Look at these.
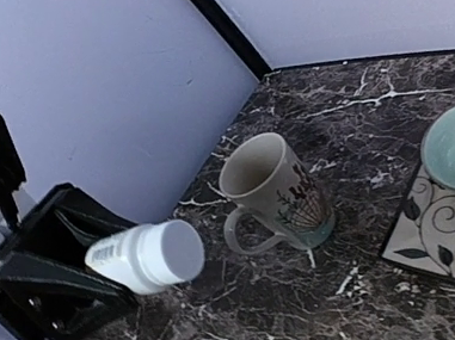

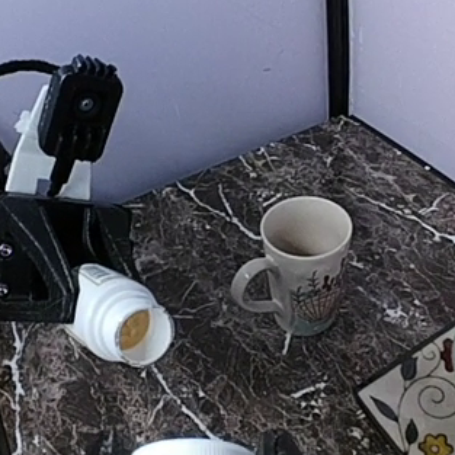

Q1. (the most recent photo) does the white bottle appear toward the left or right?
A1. left

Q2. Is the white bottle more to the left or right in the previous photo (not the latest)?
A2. left

